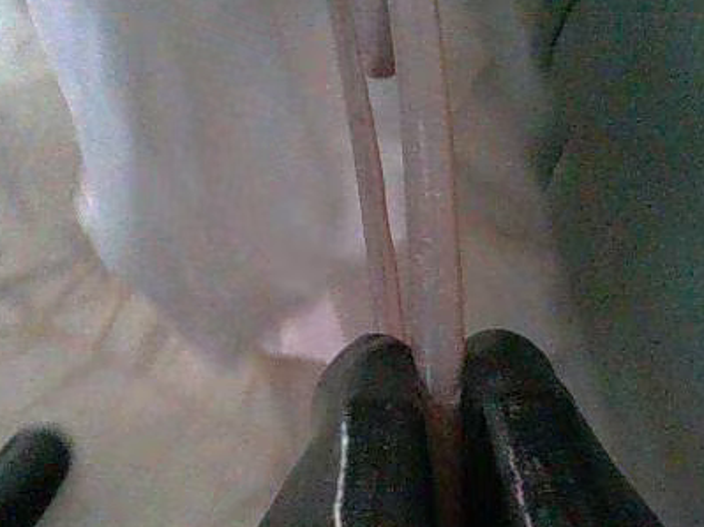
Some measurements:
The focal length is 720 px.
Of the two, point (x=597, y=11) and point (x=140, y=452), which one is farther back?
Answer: My answer is point (x=140, y=452).
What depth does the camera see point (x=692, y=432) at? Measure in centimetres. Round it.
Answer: The depth is 38 centimetres.
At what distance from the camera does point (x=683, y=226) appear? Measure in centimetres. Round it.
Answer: It's 38 centimetres away.
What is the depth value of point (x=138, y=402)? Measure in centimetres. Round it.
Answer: 68 centimetres.
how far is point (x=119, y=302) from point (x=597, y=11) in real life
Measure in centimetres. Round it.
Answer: Close to 52 centimetres.
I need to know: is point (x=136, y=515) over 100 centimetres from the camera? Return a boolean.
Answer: False
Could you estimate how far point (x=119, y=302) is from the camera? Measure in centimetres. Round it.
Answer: Maybe 73 centimetres.
